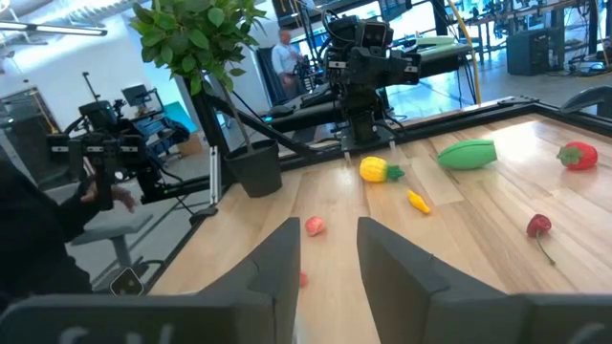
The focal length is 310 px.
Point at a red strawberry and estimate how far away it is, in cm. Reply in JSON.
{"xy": [577, 154], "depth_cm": 41.7}
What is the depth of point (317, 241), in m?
0.45
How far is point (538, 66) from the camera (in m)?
4.27
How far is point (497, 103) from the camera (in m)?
0.74
